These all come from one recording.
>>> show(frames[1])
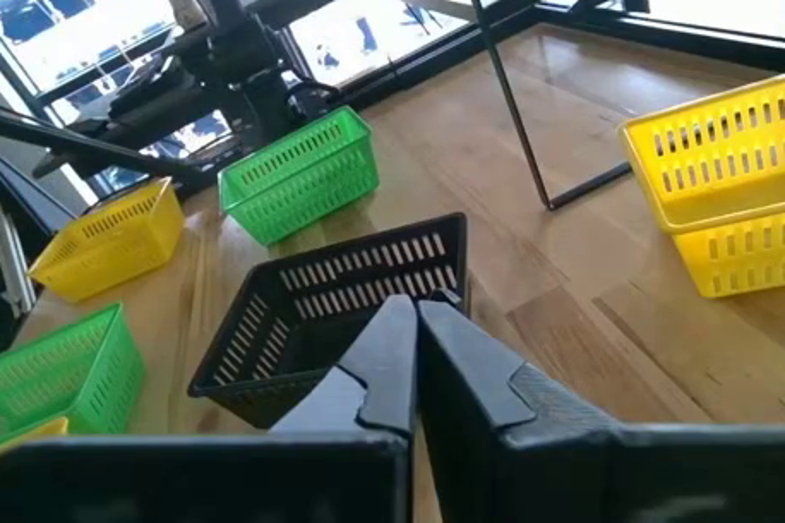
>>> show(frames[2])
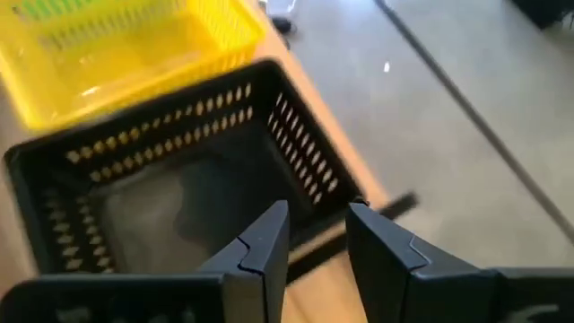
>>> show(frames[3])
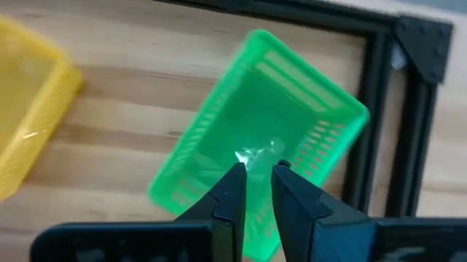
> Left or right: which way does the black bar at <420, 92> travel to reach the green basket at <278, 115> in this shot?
left
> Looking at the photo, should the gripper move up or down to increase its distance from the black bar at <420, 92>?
down
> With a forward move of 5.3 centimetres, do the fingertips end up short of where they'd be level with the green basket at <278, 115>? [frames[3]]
yes
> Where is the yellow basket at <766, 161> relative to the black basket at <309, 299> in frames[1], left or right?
right
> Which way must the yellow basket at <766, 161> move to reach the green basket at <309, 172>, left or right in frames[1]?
left
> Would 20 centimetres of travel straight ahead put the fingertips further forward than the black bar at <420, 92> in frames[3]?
yes
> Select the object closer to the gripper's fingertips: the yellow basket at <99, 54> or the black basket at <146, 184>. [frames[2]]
black basket
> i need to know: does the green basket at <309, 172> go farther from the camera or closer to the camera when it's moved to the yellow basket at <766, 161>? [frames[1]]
closer
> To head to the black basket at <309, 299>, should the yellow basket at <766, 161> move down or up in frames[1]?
down
